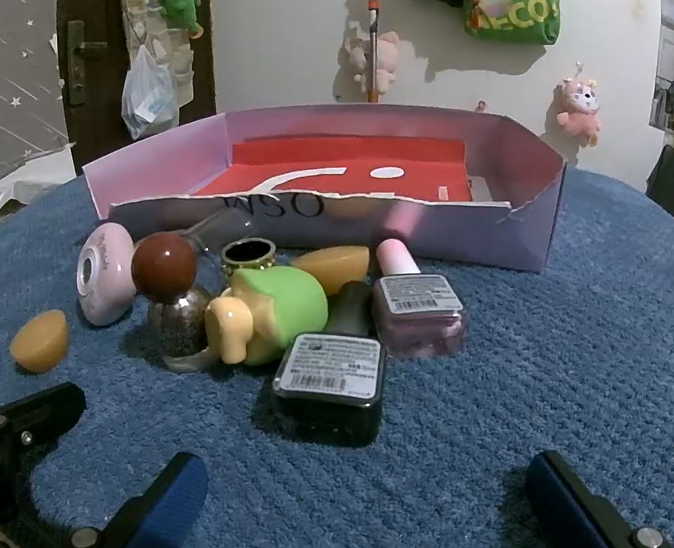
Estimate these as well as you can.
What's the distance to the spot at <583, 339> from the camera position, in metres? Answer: I'd estimate 0.150 metres.
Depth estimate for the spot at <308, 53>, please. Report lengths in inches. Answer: About 52.3 inches.
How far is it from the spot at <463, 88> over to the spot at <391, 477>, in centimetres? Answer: About 145.0 centimetres.
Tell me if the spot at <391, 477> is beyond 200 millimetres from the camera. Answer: nope
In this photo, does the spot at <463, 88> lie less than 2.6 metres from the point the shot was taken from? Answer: yep
